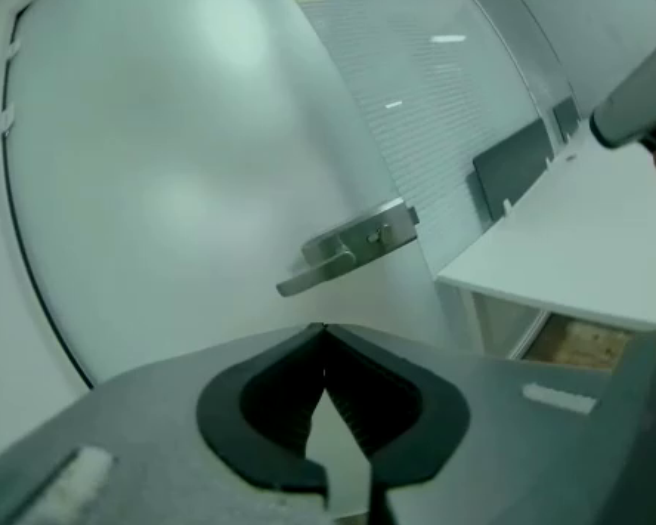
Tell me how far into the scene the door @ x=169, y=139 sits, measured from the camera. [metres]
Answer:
Roughly 0.367 m
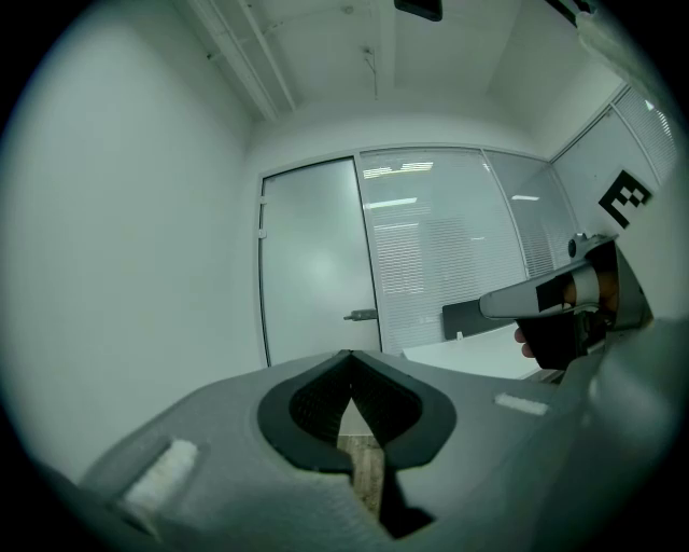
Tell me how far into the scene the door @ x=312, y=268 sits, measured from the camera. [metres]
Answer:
Roughly 1.120 m
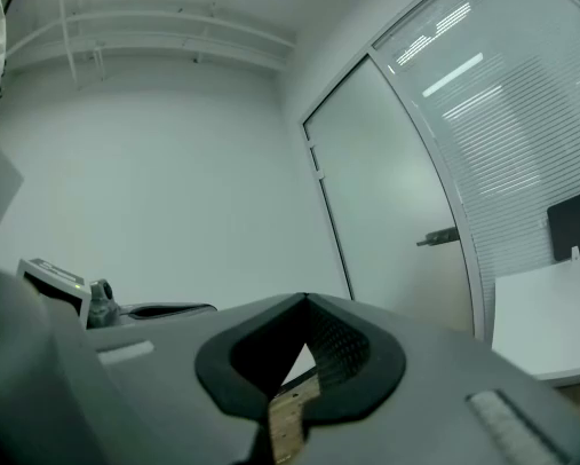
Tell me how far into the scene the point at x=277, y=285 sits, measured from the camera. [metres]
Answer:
Roughly 1.322 m
